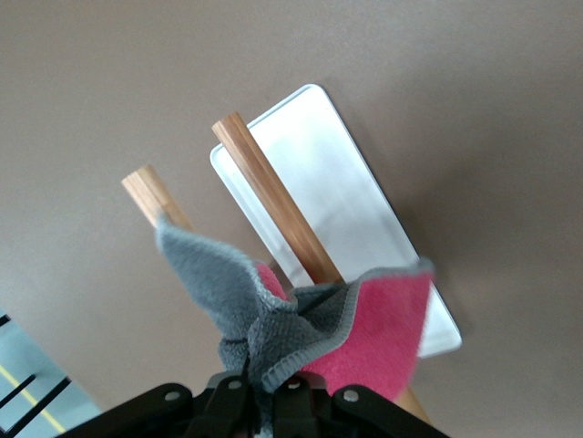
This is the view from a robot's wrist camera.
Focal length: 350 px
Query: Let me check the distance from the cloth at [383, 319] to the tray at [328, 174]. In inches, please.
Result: 5.2 in
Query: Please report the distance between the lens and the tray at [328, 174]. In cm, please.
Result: 27.2 cm
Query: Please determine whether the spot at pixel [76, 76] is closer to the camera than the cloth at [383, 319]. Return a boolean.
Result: false
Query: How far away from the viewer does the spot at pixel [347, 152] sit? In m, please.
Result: 0.261 m
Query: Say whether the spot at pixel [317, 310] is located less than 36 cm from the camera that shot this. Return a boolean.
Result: true
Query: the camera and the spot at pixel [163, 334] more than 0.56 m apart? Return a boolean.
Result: false
